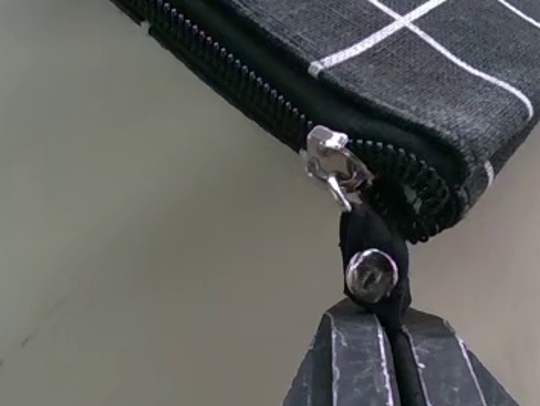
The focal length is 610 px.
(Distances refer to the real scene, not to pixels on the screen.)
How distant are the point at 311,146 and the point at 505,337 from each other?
0.069 meters

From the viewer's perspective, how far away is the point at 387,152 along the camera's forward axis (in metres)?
0.095

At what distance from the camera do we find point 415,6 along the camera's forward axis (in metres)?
0.137

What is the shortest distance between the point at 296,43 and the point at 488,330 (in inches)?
3.00

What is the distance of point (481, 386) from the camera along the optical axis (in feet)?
0.219

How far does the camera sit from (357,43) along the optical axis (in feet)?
0.380

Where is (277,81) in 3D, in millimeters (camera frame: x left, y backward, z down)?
(-2, -108, -21)

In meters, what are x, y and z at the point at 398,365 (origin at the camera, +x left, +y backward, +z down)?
(-0.016, -0.074, 0.020)

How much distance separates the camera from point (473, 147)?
0.095 meters

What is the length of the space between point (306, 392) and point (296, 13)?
0.077 m

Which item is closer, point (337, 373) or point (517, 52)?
point (337, 373)

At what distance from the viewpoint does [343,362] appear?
70 millimetres

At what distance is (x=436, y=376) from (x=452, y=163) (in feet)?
0.125

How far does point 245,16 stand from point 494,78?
0.164 feet

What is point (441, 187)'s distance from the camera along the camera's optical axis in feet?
0.305

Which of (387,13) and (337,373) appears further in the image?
(387,13)

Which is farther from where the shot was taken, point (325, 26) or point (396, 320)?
point (325, 26)

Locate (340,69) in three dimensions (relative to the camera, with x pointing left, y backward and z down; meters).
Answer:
(-0.012, -0.106, -0.023)

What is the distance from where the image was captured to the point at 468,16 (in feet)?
0.460

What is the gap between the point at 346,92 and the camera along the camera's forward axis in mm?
102

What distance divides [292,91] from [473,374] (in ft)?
0.190
